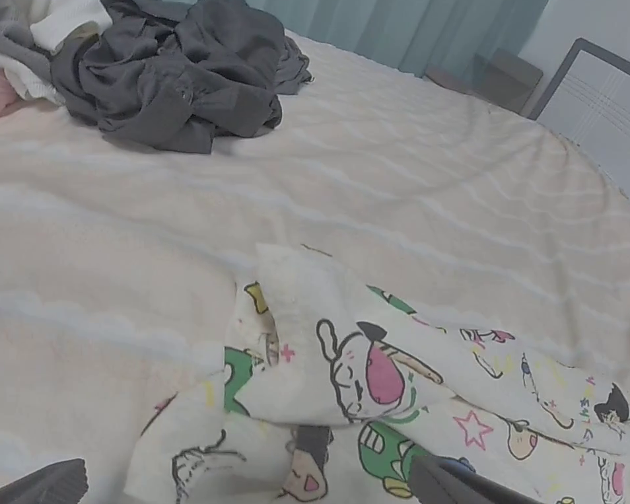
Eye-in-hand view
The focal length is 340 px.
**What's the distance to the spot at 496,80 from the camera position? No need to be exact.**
138 centimetres

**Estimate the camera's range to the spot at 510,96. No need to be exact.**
132 centimetres

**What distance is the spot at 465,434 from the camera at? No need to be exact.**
17 centimetres

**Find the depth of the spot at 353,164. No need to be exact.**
39 centimetres

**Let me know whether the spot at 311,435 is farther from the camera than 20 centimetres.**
No

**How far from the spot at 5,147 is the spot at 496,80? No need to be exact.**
170 centimetres

